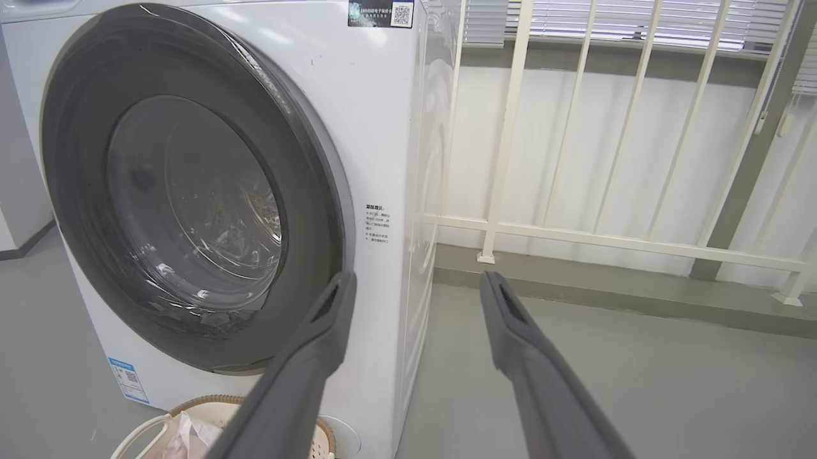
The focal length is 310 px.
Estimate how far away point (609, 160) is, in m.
1.082
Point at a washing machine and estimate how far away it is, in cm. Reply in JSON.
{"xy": [237, 120], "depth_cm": 34.0}
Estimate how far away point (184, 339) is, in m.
0.464
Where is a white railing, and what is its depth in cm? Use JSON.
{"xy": [600, 240], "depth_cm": 109.0}
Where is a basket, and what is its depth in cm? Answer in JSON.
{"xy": [214, 408], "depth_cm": 51.2}
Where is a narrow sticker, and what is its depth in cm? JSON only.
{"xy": [378, 218], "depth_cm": 36.8}
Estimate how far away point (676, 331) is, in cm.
96.1
